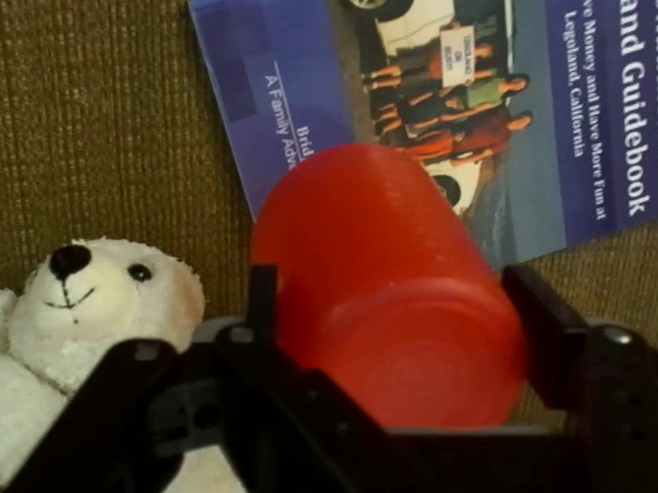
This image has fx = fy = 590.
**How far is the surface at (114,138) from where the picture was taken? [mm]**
about 233 mm

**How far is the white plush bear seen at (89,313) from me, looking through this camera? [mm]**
about 193 mm

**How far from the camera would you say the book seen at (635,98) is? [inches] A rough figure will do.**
about 11 in

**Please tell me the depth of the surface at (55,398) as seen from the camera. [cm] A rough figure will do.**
about 20 cm

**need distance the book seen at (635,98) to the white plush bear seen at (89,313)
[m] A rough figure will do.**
about 0.25 m

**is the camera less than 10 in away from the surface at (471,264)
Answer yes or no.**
yes

